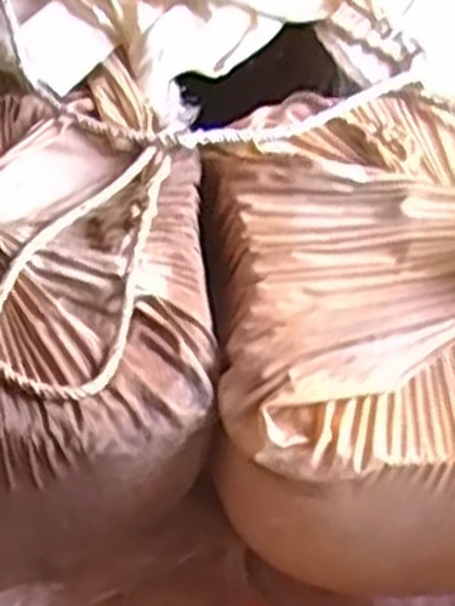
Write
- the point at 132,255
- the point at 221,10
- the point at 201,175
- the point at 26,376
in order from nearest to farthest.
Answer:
the point at 26,376, the point at 132,255, the point at 201,175, the point at 221,10

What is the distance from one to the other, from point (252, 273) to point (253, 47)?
25.8 cm

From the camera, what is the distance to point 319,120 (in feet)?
2.629

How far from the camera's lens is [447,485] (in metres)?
0.646

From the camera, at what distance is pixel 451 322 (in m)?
0.693

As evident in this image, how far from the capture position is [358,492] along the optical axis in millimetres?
635

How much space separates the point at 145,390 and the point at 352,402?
128 mm

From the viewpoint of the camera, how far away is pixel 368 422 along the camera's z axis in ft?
2.093

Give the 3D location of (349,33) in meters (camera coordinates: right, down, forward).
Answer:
(0.109, -0.243, 0.924)

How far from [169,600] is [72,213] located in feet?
1.079

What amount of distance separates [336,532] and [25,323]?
0.780 feet

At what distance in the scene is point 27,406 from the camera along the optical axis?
2.026 feet

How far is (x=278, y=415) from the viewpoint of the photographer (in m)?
0.633

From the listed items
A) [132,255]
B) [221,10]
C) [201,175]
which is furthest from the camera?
[221,10]

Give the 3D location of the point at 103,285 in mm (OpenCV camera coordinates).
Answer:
(-82, -12, 669)

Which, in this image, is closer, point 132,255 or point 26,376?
point 26,376

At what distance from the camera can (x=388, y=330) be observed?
2.241 feet

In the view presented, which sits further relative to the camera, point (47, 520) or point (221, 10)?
point (221, 10)

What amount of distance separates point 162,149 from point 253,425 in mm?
229

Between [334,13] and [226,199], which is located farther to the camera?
[334,13]

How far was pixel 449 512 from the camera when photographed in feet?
2.199

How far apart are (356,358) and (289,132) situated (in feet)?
0.691

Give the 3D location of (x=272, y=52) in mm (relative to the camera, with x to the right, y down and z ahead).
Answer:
(39, -217, 879)
